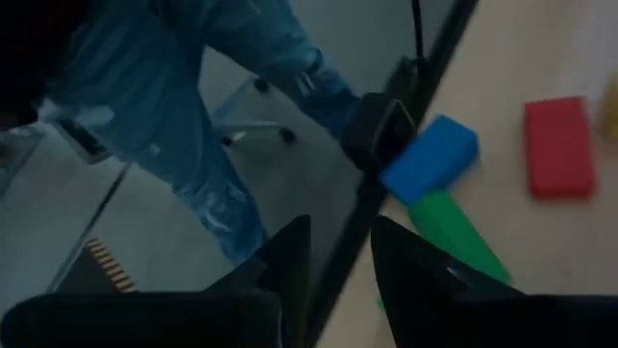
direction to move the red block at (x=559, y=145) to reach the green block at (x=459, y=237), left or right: left
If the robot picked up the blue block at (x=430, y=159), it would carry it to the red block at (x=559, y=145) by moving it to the right in the frame.
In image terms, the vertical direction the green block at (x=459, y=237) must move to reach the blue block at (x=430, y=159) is up.
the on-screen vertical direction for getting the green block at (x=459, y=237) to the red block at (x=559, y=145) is up
